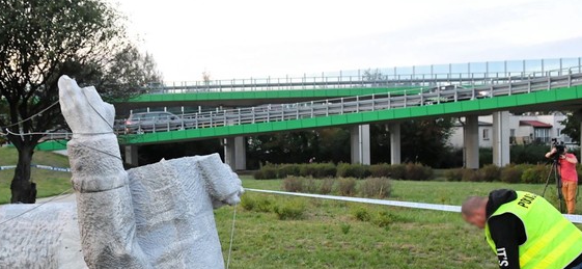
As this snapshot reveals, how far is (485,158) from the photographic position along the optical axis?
3994 centimetres

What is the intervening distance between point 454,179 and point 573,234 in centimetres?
2061

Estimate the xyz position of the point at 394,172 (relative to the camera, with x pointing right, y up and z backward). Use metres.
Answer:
(4.64, -1.73, -24.87)

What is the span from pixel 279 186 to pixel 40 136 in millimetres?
8723

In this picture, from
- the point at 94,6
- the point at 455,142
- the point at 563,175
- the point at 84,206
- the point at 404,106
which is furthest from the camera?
the point at 455,142

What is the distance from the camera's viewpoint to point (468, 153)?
103ft

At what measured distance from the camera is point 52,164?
32.9m

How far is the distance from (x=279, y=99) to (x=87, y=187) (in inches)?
1520

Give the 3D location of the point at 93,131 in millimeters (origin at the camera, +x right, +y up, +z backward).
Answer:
(-1533, 24, -4135)

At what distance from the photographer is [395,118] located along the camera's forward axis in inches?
1141

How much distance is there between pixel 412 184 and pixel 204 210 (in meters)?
16.6

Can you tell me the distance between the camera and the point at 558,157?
11.6 metres

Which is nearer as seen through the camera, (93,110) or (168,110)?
(93,110)

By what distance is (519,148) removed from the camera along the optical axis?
128ft

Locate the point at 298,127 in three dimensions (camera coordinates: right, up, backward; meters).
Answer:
(0.39, 0.41, -30.86)

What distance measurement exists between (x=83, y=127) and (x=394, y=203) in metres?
8.95

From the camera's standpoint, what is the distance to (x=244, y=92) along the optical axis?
41.5 meters

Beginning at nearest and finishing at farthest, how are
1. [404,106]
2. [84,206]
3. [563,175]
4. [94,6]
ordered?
[84,206], [563,175], [94,6], [404,106]

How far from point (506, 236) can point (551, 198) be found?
1050 cm

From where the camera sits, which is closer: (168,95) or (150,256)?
(150,256)

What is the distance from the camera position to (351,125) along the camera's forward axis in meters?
31.4

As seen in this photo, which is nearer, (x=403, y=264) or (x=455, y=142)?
(x=403, y=264)

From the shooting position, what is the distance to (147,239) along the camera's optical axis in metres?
4.52
